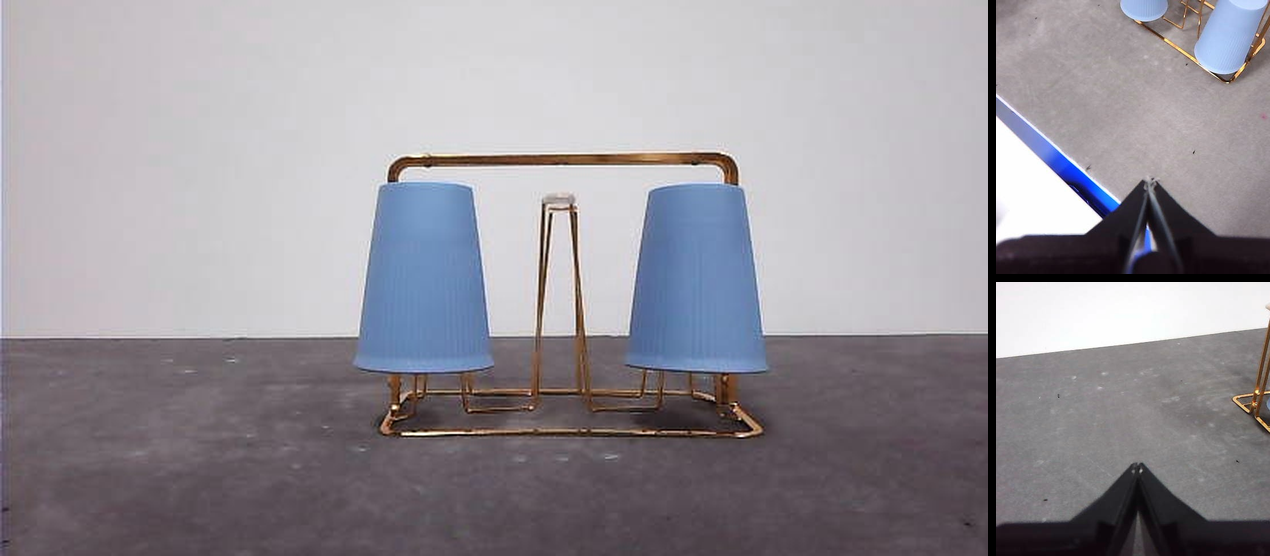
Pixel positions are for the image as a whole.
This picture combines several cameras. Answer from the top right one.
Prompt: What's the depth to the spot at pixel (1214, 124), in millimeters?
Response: 404

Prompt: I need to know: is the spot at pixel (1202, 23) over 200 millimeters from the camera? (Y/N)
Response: Y.

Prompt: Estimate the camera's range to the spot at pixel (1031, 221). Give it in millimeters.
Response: 363

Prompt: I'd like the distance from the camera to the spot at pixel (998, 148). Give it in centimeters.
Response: 40.2

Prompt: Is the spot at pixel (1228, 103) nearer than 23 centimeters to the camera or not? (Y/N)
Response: N.

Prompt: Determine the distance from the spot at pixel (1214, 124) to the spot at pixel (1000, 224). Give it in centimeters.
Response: 34.1

